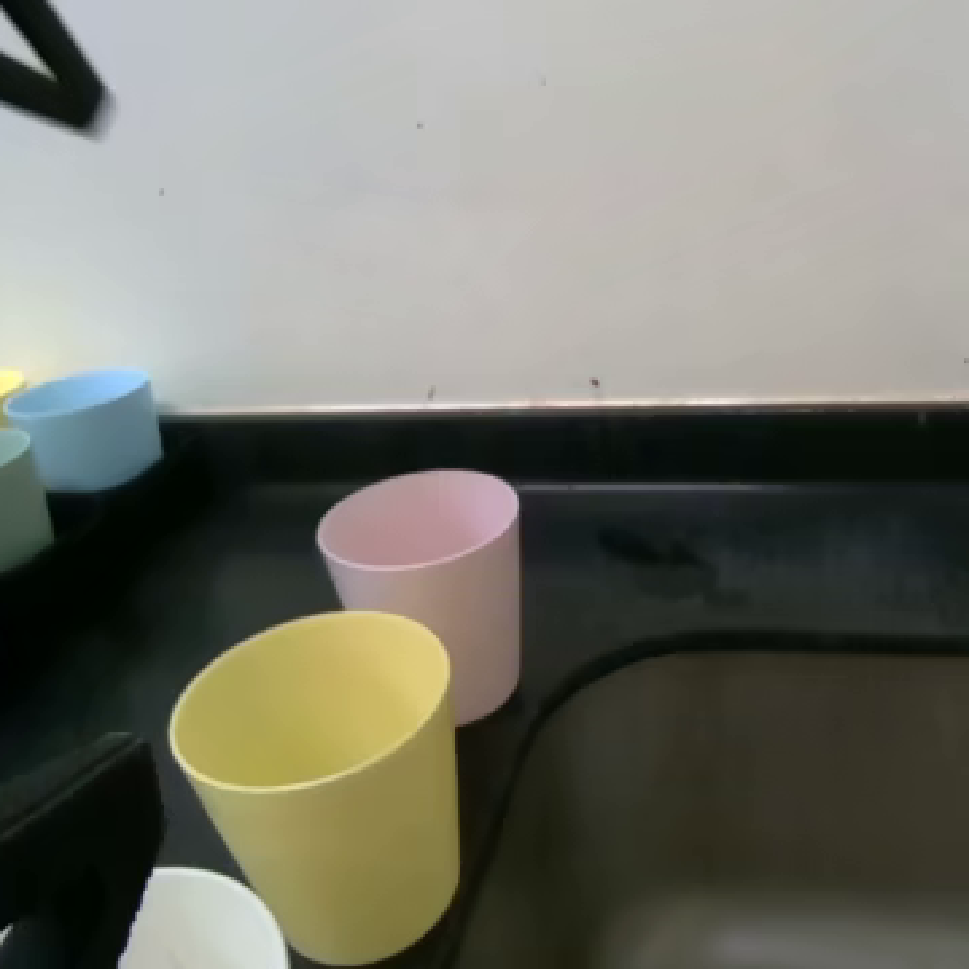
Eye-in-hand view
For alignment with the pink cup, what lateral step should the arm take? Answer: 0.058m left
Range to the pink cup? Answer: 0.303m
